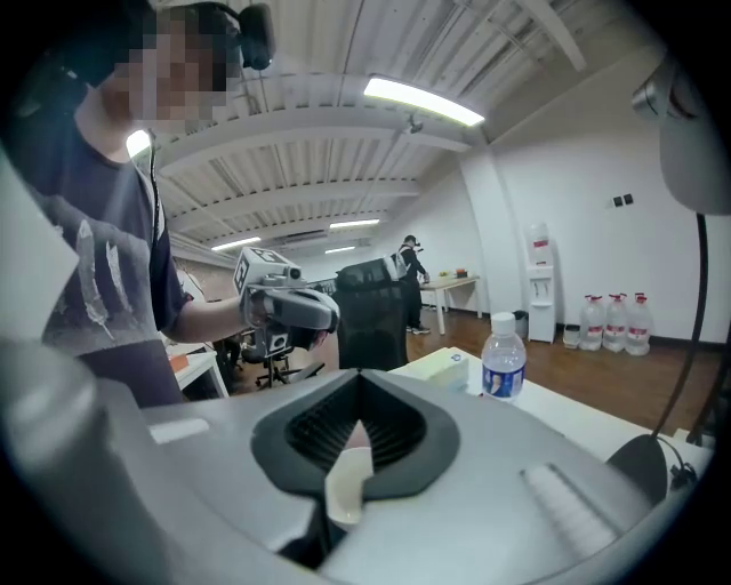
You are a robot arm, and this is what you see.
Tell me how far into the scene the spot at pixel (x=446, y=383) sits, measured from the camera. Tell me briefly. That's 34.3 cm.
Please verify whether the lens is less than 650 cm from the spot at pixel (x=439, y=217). yep
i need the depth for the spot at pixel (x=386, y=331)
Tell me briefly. The camera is 93.7 cm from the spot at pixel (x=386, y=331).
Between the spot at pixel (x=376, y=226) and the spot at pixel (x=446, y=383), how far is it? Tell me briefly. I get 513.9 cm.
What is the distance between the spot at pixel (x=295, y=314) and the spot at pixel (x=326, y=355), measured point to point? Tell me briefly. Around 261.5 cm, point to point.
